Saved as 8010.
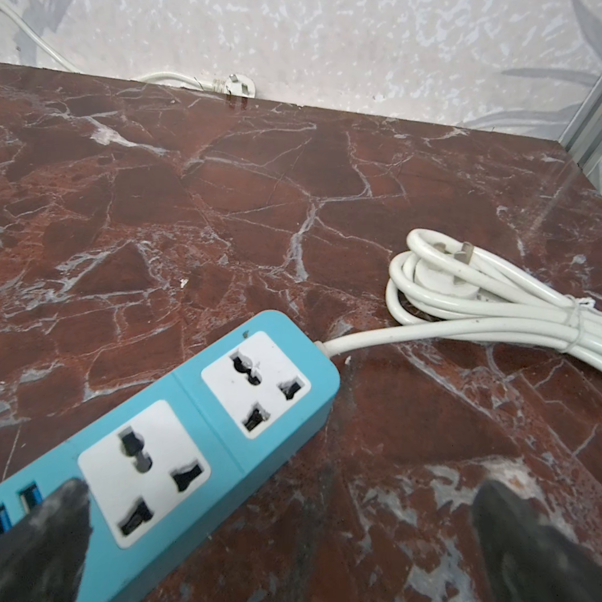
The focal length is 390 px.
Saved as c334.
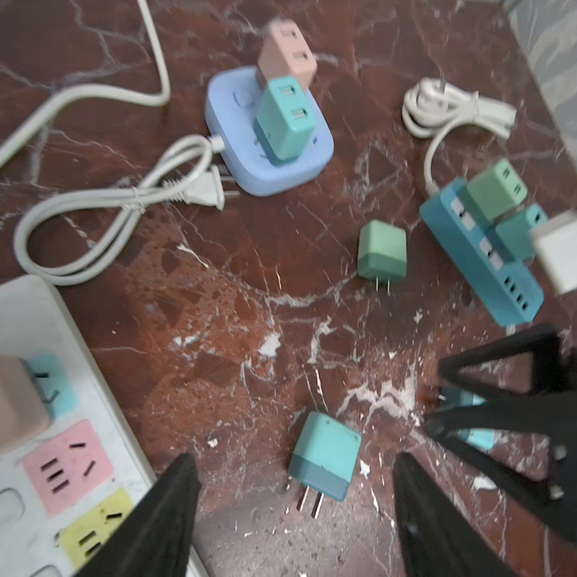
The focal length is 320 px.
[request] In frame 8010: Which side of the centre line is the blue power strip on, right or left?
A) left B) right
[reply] A
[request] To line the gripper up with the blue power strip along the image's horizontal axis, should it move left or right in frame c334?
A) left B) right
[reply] B
